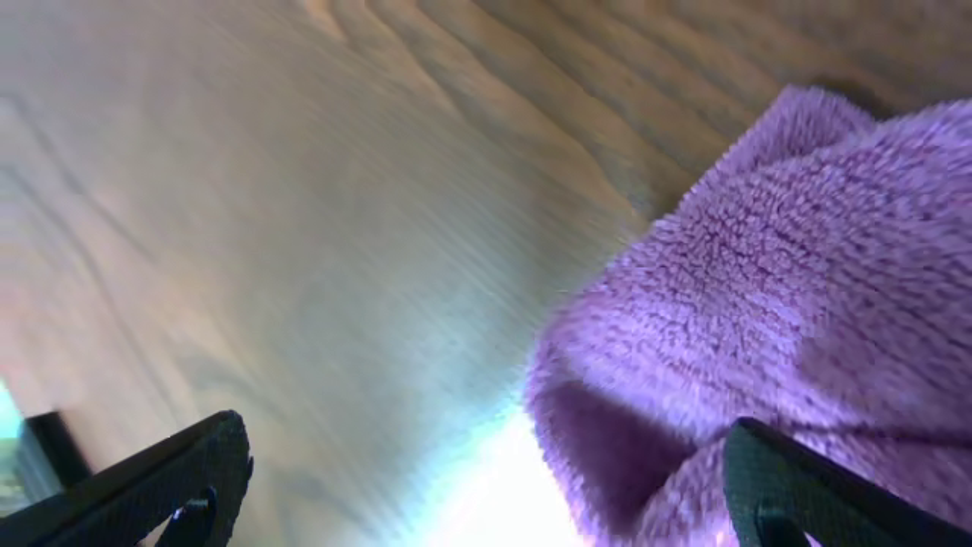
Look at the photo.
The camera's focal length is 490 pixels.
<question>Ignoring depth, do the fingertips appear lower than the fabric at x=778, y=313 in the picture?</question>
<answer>yes</answer>
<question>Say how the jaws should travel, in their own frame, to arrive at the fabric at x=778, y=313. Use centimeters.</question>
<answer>5.8 cm right, 2.3 cm up, 1.3 cm forward</answer>
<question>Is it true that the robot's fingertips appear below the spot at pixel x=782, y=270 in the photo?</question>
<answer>yes</answer>
